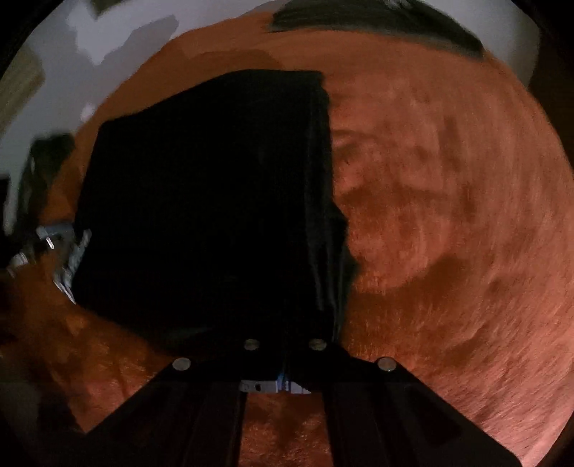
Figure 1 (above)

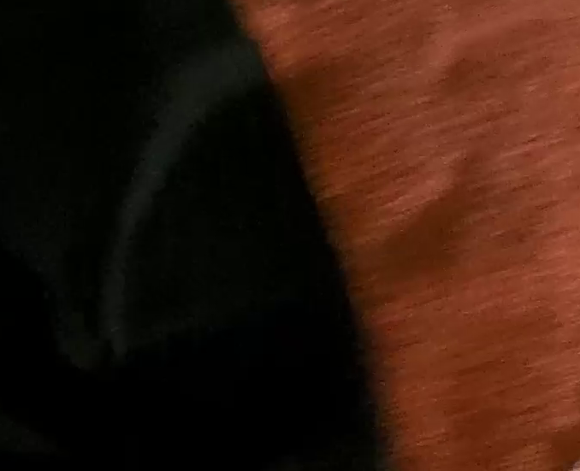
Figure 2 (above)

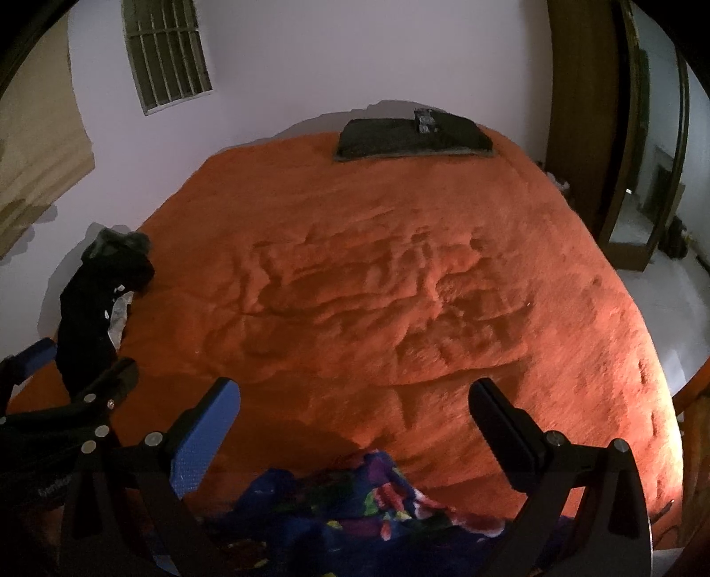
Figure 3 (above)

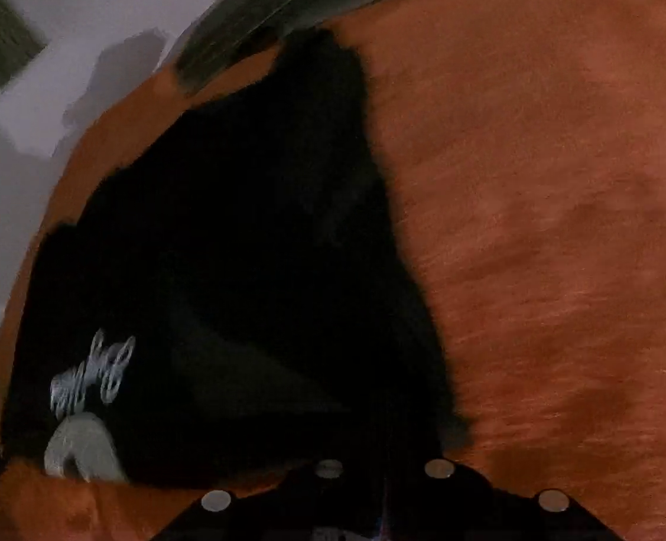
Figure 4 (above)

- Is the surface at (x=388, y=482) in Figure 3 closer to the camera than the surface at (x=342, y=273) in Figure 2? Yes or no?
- No
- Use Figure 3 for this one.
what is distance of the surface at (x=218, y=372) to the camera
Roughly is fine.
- 35 cm
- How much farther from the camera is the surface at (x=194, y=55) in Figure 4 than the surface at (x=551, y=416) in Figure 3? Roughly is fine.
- 21 cm
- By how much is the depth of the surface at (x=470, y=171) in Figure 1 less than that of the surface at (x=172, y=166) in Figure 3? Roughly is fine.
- 83 cm
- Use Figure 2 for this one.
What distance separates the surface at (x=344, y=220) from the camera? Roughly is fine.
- 14 cm
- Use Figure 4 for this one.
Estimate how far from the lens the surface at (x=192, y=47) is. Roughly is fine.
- 44 cm
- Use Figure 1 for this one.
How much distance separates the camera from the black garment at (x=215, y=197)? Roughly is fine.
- 13 cm
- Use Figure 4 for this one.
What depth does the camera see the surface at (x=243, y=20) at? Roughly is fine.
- 40 cm
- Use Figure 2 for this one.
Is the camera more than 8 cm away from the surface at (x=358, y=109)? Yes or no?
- Yes
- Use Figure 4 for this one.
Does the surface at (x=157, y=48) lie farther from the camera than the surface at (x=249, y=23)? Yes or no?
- Yes
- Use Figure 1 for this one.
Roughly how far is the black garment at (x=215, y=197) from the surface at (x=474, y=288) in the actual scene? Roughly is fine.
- 19 cm
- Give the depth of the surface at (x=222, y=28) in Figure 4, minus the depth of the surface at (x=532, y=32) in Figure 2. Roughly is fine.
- 27 cm
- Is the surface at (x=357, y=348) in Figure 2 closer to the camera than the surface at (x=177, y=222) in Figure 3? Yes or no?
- Yes
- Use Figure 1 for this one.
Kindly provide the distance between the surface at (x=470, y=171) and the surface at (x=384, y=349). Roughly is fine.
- 17 cm
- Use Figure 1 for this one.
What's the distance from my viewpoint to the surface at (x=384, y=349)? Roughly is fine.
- 11 cm
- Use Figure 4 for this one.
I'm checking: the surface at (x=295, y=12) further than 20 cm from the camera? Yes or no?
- Yes
